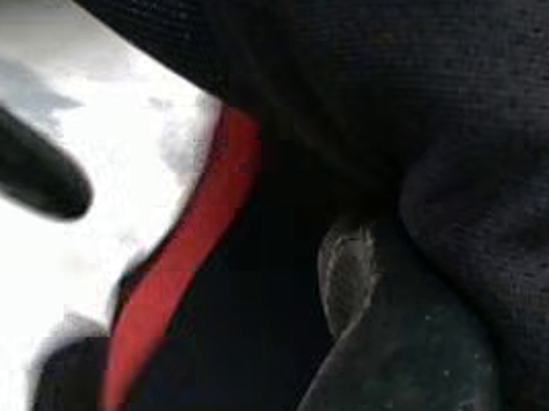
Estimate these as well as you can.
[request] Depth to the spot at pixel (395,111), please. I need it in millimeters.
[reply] 63 mm
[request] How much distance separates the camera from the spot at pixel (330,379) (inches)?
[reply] 2.4 in
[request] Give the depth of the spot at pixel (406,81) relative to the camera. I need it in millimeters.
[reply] 62 mm
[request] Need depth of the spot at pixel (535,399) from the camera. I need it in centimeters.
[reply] 5.9 cm
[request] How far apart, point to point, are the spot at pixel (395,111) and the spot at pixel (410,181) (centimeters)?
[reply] 0.6 cm
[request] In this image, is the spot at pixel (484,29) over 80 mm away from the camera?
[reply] no
